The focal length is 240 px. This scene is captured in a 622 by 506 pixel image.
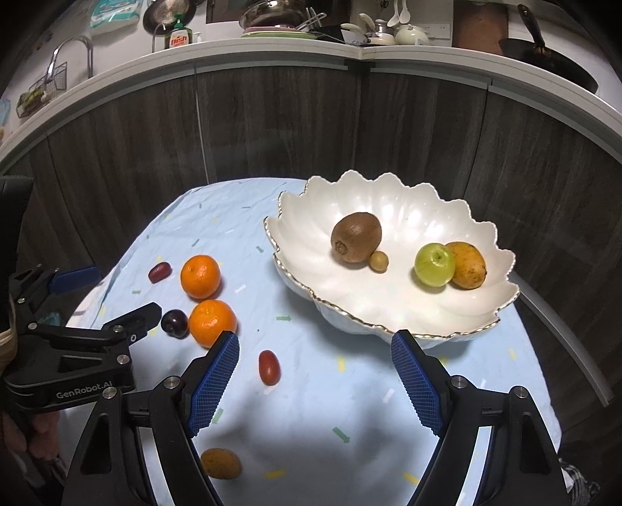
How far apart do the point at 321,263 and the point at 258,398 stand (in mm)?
166

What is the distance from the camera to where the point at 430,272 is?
231 mm

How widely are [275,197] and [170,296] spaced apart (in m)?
0.26

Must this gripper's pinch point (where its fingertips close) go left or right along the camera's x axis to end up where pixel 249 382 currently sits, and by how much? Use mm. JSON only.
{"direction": "left", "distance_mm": 56}

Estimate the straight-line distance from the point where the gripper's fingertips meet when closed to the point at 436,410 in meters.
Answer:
0.08

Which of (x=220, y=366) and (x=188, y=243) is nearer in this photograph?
(x=220, y=366)

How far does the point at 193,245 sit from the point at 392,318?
0.28m

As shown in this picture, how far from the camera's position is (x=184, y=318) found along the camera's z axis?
0.671ft

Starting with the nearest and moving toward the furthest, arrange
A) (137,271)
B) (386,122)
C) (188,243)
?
(137,271)
(188,243)
(386,122)

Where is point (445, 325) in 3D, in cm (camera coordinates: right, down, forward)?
(12.8, 5.6, 20.5)

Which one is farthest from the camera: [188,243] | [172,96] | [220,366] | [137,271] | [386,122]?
[386,122]

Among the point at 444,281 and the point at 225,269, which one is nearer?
the point at 444,281

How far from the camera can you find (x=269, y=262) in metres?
0.29

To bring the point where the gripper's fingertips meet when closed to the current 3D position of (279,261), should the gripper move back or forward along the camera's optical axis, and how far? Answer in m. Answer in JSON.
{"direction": "forward", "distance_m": 0.057}

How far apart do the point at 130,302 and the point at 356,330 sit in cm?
26.2

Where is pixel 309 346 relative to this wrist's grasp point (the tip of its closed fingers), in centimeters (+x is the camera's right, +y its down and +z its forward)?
(-0.6, 3.4, 8.0)

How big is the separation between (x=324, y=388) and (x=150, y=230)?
35.7 centimetres

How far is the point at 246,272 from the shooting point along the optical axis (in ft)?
0.91

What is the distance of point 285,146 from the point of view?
576 mm

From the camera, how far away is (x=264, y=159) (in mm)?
571

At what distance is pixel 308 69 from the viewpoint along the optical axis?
17.81 inches

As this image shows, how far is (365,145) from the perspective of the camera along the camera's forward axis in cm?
63.0

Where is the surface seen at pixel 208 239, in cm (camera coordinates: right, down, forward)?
(-15.4, -4.1, 32.3)

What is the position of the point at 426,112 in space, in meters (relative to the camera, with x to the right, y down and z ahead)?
(0.249, -0.345, 0.408)

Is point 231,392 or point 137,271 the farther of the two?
point 137,271

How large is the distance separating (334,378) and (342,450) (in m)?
0.06

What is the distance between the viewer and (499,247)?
0.38 meters
